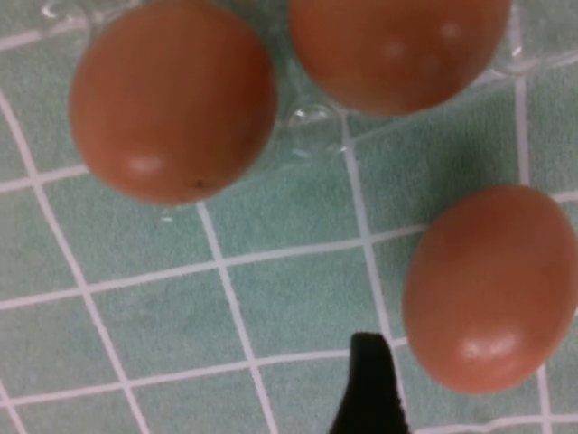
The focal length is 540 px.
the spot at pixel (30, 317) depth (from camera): 8.3 in
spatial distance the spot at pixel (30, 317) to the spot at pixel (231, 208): 3.6 in
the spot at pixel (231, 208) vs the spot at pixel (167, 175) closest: The spot at pixel (167, 175)
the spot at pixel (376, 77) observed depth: 4.7 in
